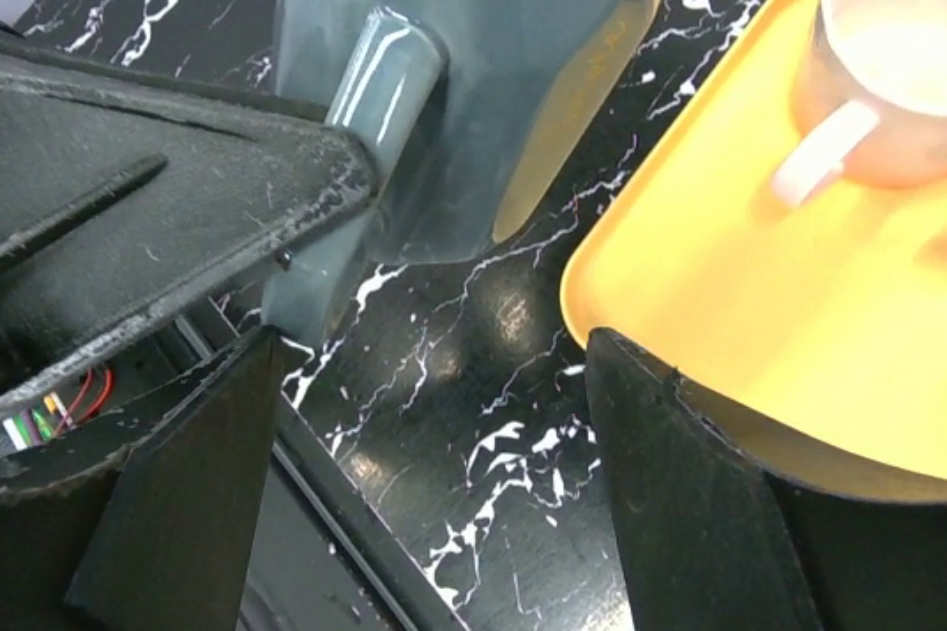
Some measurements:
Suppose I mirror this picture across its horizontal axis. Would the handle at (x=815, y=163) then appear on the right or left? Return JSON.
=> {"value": "right"}
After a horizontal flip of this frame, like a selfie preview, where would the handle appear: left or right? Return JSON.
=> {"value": "left"}
